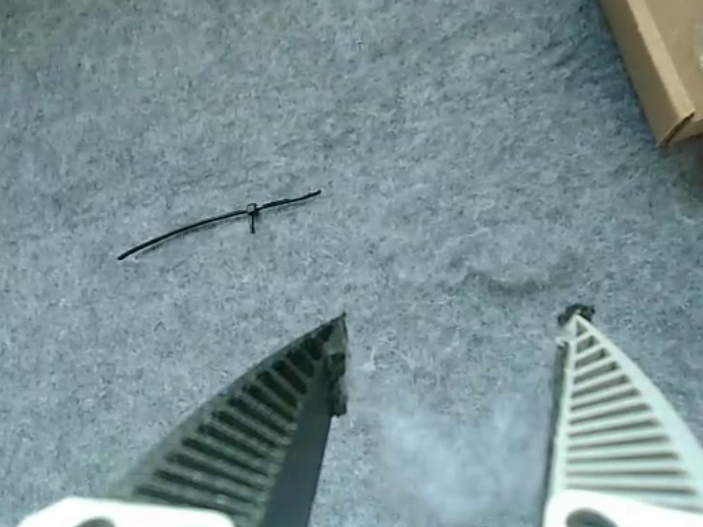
How far apart are pixel [221, 138] and pixel [163, 506] in real space, point to point, in cm? Answer: 23.2
How far is pixel [163, 506] from where the picture was taken, in cm? Answer: 8.4
Please tell me the depth of pixel [411, 268] as seen from the camera. Report lengths in cm. Answer: 26.4
Checking: how far is pixel [221, 138] from my camera right now, in cm? Answer: 29.3
